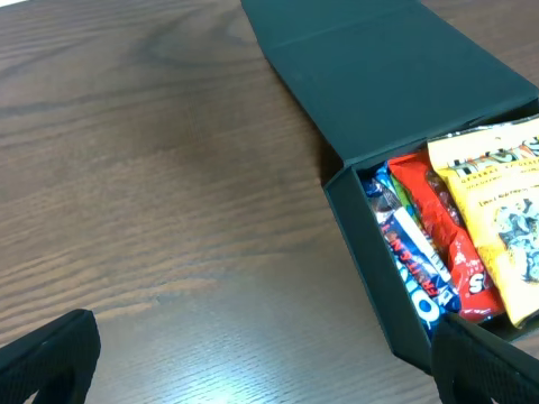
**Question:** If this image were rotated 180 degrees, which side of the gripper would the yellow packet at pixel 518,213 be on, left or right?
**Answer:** left

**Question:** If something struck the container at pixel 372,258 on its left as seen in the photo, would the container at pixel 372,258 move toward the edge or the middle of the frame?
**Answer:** the edge

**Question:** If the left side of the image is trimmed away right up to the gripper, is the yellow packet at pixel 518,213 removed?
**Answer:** no

